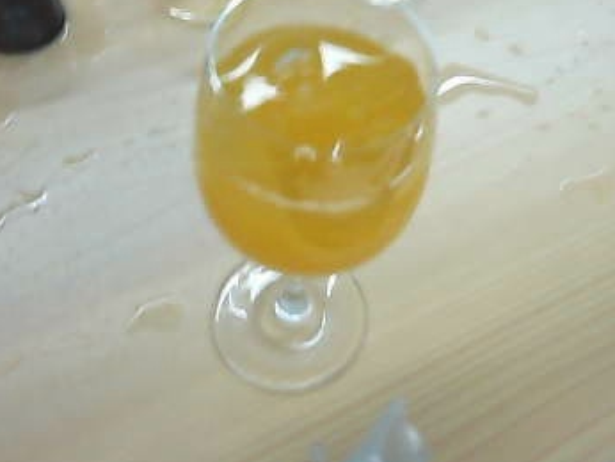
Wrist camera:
[INFO] z offset pixel 562,25 from pixel 525,443: 0.121 meters.
[INFO] camera range to pixel 343,230: 0.241 meters.
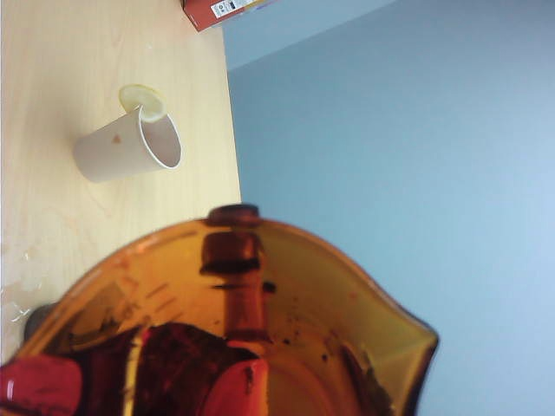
[INFO] z offset pixel 495,391 from pixel 169,68: 0.686 meters.
[INFO] camera range to pixel 251,179: 2.095 meters.
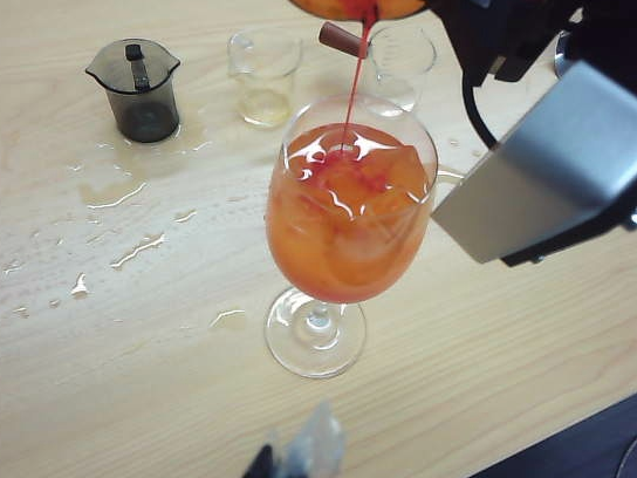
[INFO] z offset pixel 306,318 from pixel 166,473: 0.056 meters.
[INFO] camera range to pixel 11,90: 0.469 meters.
